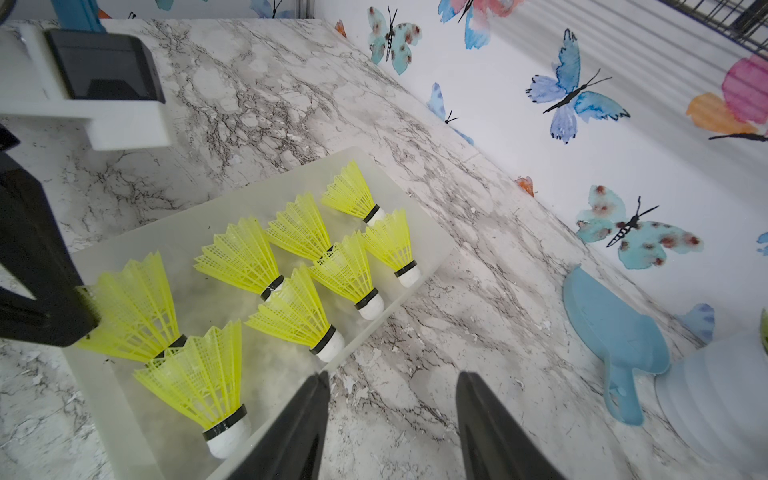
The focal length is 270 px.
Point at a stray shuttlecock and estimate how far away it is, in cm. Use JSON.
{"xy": [348, 197], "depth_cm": 29.4}
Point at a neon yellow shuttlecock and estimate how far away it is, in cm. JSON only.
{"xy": [340, 271], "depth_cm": 24.0}
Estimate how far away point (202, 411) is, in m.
0.162
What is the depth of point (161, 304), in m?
0.161
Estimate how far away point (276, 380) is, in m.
0.222
